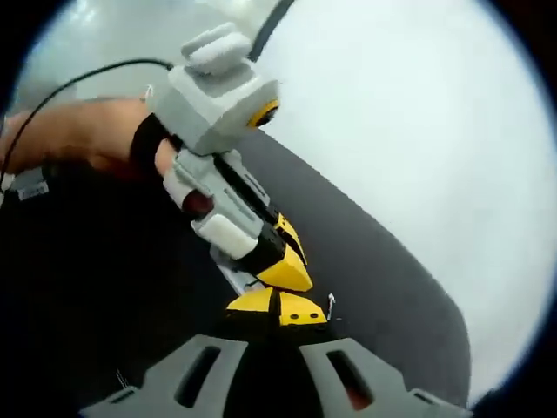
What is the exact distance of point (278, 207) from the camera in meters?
0.248

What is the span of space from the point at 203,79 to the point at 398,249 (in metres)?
0.450

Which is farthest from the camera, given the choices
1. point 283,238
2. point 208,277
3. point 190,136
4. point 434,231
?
point 434,231

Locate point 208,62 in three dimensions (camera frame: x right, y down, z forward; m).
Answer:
(-0.035, -0.075, 0.067)

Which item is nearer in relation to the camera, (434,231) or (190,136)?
(190,136)

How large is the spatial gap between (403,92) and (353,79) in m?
0.158

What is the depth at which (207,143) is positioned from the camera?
93 mm

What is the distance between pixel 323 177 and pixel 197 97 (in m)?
0.478

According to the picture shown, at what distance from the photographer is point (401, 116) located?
35.3 cm

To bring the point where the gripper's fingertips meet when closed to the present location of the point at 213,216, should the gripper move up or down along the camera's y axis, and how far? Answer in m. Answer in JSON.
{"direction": "up", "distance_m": 0.051}

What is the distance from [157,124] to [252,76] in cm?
6.7

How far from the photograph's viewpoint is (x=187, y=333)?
78mm

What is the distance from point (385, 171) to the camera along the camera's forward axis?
0.412 m

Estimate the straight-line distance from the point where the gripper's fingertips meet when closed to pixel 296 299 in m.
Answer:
0.031

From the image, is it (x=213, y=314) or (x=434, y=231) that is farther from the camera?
(x=434, y=231)

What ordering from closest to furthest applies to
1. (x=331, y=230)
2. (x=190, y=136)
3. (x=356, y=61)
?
(x=190, y=136)
(x=331, y=230)
(x=356, y=61)

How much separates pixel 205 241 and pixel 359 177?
443 mm

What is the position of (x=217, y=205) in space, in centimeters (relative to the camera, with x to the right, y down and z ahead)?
(-3.2, -0.2, 9.6)

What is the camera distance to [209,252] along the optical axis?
0.448 feet

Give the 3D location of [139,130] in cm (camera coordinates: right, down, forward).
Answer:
(-9.1, -5.2, 8.8)

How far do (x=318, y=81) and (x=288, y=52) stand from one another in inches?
9.36

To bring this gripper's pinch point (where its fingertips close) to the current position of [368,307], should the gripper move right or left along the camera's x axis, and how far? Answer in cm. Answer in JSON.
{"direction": "right", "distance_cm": 8.8}

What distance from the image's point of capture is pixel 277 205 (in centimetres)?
24.9

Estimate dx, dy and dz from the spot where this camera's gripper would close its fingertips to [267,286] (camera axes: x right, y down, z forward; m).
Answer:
(-0.019, 0.005, 0.005)

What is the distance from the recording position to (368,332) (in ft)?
0.432

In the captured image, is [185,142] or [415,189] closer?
[185,142]

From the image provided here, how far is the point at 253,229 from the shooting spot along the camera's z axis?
107 millimetres
